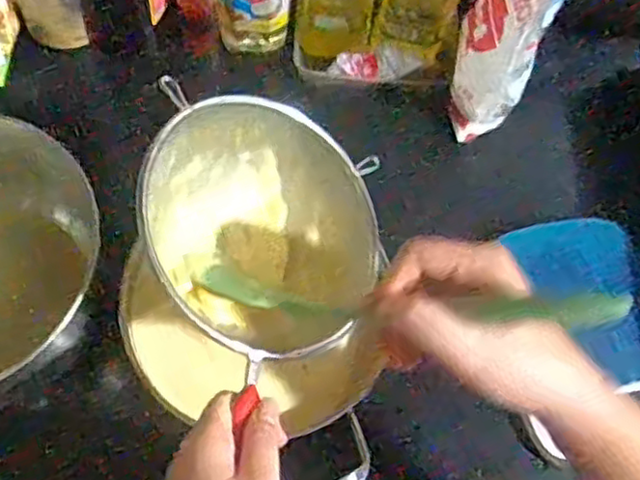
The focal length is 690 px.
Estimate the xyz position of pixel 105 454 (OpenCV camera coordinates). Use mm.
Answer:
(-189, 187, 612)

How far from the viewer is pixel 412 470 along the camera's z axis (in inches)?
19.68

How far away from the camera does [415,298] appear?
366mm

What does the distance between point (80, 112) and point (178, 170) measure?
331 mm

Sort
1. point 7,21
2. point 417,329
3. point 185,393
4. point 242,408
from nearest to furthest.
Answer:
point 417,329 → point 242,408 → point 185,393 → point 7,21

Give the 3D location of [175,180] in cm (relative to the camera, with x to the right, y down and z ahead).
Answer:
(-10.1, -4.2, 47.4)

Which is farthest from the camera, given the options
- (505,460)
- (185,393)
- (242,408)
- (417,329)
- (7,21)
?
(7,21)

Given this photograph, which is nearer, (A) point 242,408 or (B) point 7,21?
(A) point 242,408

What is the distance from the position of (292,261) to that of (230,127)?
114mm

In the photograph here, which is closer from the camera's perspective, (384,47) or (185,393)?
(185,393)

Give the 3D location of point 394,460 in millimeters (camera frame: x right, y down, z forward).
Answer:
(50, 151, 504)

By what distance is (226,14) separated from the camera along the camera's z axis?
679 millimetres

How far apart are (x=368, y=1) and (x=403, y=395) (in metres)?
0.373

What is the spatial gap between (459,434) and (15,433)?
1.237 feet

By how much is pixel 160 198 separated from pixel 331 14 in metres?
0.309

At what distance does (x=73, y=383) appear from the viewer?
60.6cm

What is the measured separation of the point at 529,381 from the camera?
14.29 inches

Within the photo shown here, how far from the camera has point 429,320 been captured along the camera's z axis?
1.182ft

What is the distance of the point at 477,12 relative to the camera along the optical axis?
0.654m

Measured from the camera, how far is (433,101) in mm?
706

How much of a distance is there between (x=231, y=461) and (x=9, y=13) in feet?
1.672

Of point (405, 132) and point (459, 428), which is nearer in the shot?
point (459, 428)

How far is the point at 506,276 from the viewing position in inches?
14.81
